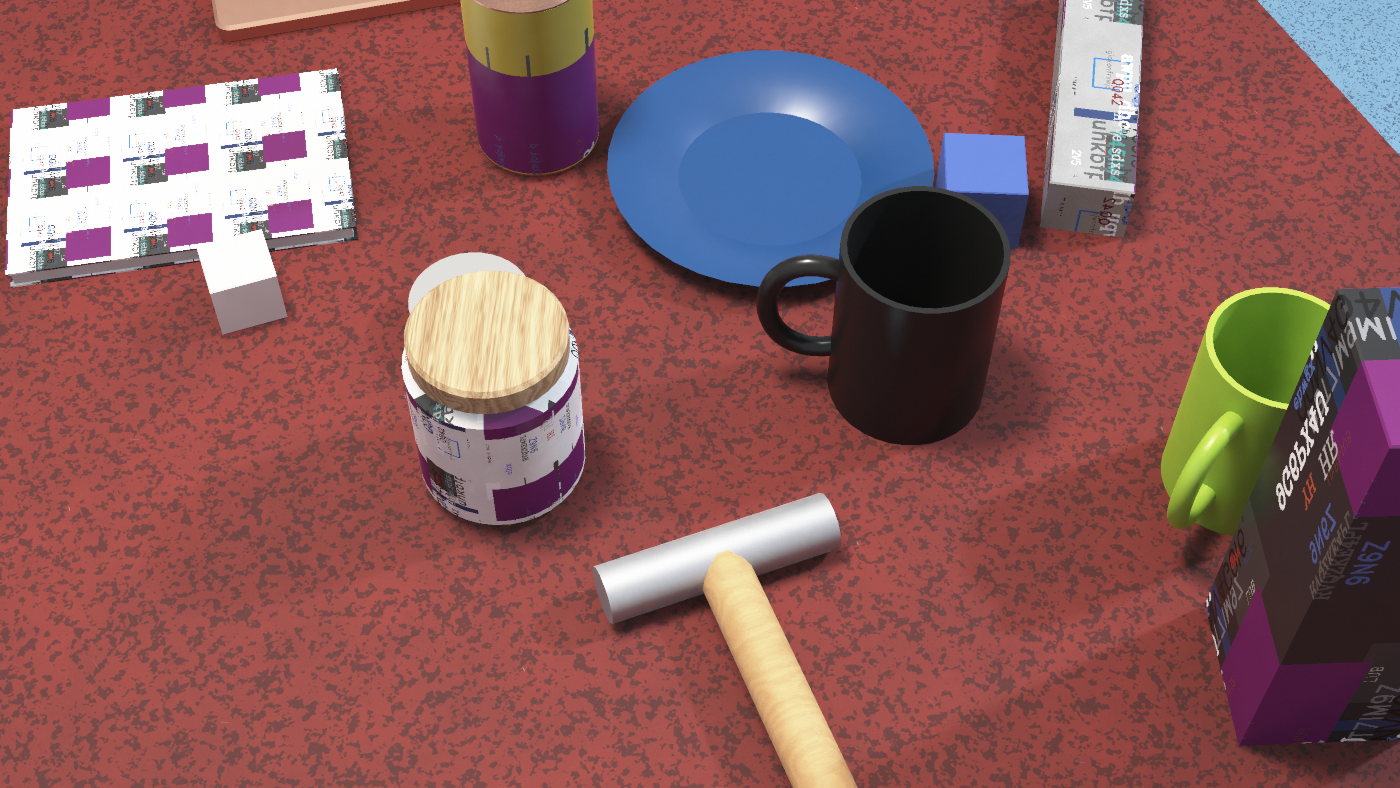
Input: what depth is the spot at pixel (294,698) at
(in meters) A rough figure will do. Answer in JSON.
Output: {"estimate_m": 0.83}
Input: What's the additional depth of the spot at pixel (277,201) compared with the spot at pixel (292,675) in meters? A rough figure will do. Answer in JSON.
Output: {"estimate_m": 0.16}
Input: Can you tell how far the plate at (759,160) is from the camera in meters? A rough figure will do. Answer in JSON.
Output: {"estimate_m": 1.02}
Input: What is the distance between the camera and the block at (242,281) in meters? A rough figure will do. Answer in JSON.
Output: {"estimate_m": 0.93}
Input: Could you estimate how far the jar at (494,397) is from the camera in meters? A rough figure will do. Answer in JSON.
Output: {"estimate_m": 0.80}
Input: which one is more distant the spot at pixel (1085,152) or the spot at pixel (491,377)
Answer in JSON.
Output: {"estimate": "spot at pixel (1085,152)"}
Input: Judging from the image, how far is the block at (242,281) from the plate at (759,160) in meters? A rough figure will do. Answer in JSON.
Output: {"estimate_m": 0.28}
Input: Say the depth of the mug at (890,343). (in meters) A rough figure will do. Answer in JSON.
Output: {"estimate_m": 0.85}
